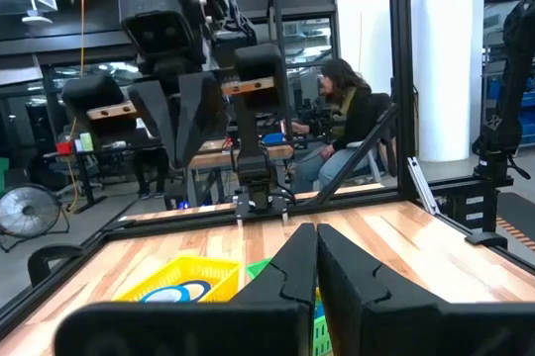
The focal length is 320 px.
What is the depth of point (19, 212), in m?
3.152
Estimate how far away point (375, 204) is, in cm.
79.2
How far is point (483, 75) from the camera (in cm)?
409.1
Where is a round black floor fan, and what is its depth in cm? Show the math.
Location: (26, 211)
Endpoints: (18, 185), (35, 236)
Size in the image = sqrt((35 - 18)**2 + (236 - 185)**2) = 54 px
Physical size ~ 54.4 cm
Distance = focal length * physical size / size in the image = 320 * 54.4 / 54 = 322.4 cm
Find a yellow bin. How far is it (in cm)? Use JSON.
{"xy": [216, 271], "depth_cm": 45.9}
